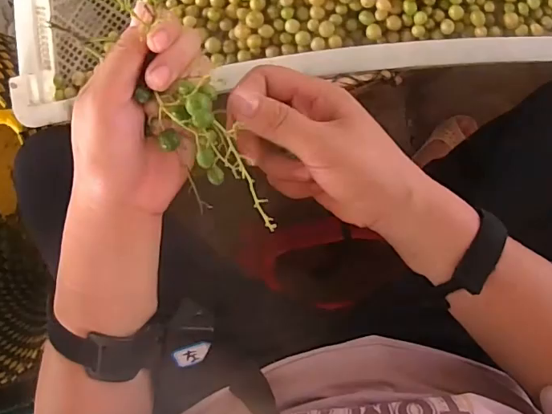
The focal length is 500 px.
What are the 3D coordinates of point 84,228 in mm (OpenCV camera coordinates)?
(-111, 12, 270)

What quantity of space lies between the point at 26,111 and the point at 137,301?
0.302 m

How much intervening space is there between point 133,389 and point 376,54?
1.189ft

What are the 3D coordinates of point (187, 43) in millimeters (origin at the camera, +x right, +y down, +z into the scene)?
(-50, -93, 268)

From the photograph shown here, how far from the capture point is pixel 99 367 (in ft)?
0.968

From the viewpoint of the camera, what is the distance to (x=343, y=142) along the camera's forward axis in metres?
0.269

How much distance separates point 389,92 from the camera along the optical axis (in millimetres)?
859

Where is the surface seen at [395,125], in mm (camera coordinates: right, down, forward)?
(223, -152, 895)

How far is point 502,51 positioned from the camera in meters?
0.436

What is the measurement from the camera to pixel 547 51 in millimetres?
430

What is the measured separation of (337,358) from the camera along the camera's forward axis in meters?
0.370

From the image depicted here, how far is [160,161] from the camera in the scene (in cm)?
27.9

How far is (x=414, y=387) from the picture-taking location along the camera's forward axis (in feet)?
1.120

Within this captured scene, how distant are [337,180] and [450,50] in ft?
0.830

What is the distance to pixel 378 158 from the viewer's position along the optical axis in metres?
0.271
